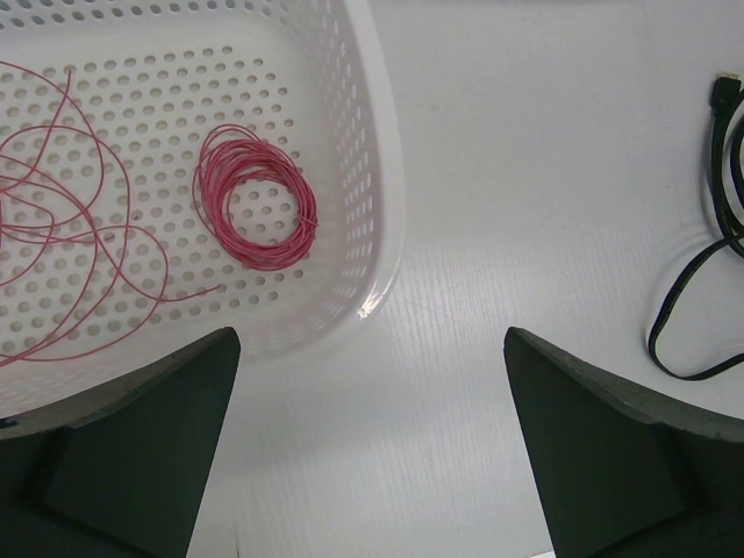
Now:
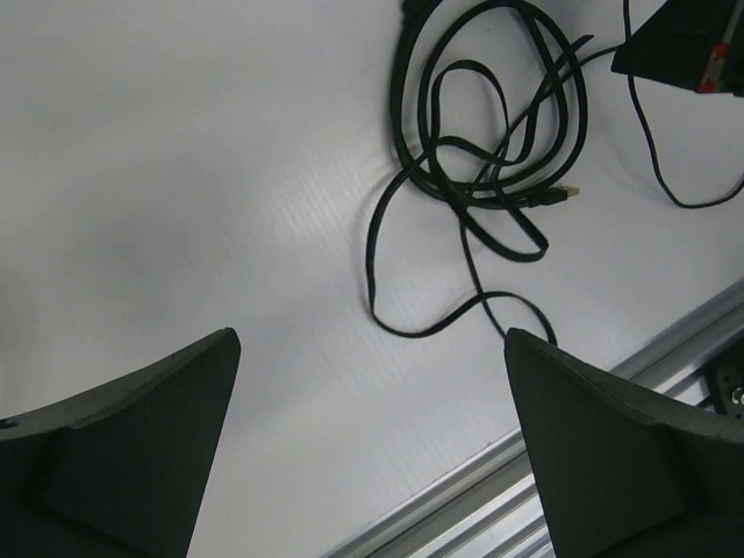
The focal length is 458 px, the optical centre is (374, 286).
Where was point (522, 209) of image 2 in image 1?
out of view
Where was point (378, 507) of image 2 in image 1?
hidden
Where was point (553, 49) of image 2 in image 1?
out of view
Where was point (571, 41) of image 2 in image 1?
out of view
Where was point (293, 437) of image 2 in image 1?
hidden
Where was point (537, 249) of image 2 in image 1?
out of view
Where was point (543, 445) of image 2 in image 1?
on the gripper
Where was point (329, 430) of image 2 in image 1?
hidden
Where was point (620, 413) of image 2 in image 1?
on the gripper
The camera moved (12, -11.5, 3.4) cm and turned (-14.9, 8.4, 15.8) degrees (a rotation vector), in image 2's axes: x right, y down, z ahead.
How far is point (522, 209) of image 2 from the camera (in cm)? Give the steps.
Same point in image 1: out of view, so can't triangulate
Depth by eye ≈ 31.0 cm
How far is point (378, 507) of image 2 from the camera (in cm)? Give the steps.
Same point in image 1: hidden, so can't triangulate
Depth by eye ≈ 31.5 cm
